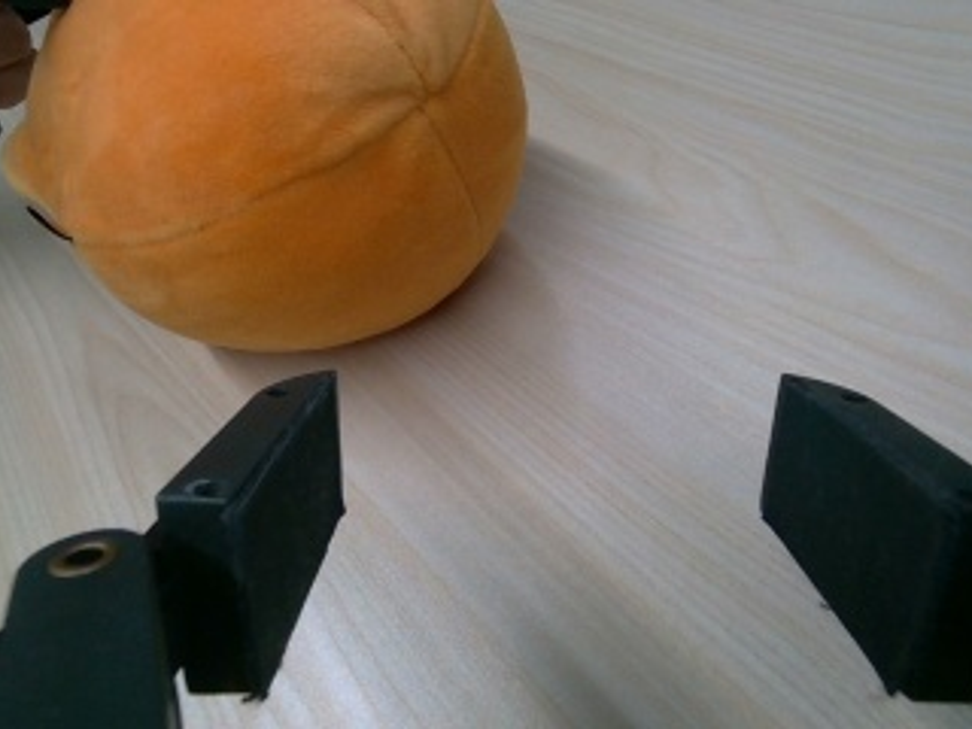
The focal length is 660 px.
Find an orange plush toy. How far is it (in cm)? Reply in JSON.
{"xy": [268, 147], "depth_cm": 13.5}
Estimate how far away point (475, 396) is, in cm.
18.1
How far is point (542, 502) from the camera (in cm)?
15.8
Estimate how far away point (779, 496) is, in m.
0.096
